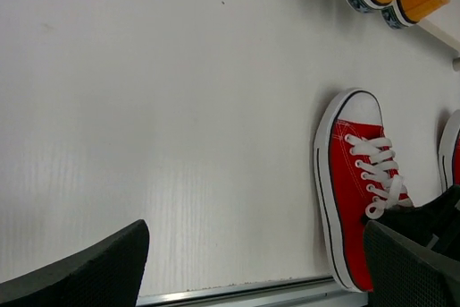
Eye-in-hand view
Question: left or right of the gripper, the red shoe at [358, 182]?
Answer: I'm going with right.

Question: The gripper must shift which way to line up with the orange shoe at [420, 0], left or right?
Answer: My answer: right.

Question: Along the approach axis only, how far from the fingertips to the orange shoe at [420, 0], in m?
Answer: The orange shoe at [420, 0]: 0.318 metres.

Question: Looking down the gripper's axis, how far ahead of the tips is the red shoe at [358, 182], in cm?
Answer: About 19.3 centimetres along the axis.

